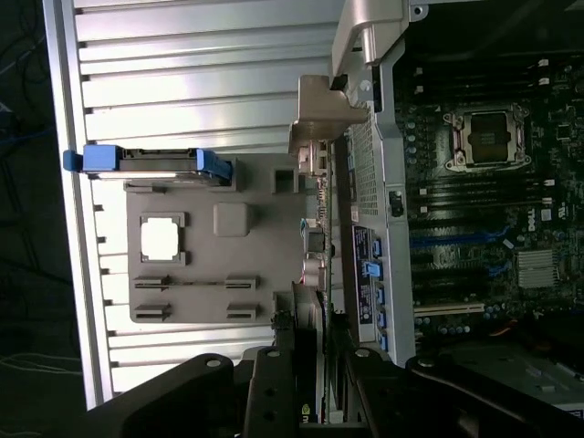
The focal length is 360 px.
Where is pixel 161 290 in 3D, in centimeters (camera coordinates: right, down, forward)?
(-15.2, 7.9, 42.1)

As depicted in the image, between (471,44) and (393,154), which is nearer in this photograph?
(393,154)

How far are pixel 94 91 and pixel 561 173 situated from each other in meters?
0.574

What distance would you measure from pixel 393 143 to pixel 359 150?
8.6cm

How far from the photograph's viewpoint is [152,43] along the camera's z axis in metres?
0.436

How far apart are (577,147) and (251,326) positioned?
448 mm

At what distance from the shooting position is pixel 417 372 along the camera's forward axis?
0.314 ft

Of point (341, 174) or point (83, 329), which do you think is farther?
point (83, 329)

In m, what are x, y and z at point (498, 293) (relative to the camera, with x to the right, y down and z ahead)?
(0.250, 0.084, 0.430)

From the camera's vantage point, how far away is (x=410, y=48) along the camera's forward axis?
378 millimetres

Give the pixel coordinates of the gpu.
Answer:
[306, 315]

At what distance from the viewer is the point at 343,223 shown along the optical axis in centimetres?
42.9

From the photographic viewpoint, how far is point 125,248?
448 mm

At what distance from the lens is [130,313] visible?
1.460 feet

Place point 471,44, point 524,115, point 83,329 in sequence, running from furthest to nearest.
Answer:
point 83,329 > point 524,115 > point 471,44

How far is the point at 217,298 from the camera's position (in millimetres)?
444

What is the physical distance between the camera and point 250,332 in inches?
17.90

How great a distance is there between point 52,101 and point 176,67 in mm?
1114
